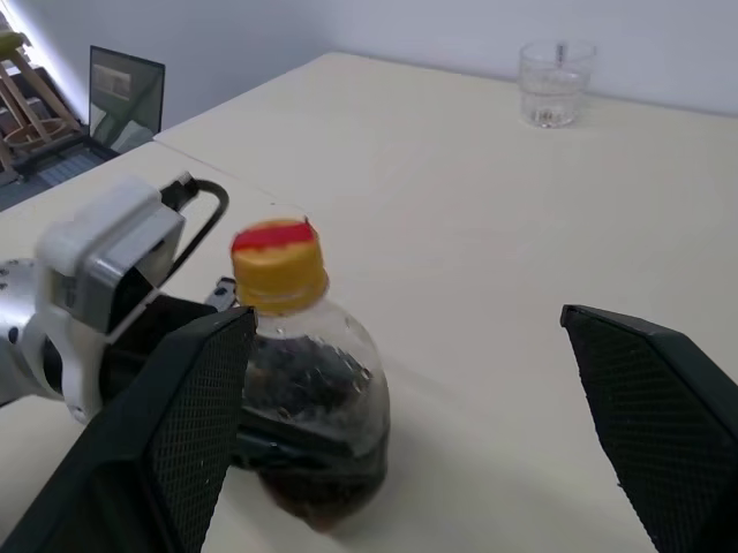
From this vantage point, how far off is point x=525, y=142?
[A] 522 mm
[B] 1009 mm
[A] 522 mm
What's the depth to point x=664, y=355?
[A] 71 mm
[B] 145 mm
[A] 71 mm
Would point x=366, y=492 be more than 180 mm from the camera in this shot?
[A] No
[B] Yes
[B] Yes
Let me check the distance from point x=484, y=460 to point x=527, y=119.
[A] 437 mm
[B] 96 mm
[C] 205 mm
[A] 437 mm
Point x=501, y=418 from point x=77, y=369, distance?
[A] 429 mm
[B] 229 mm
[B] 229 mm
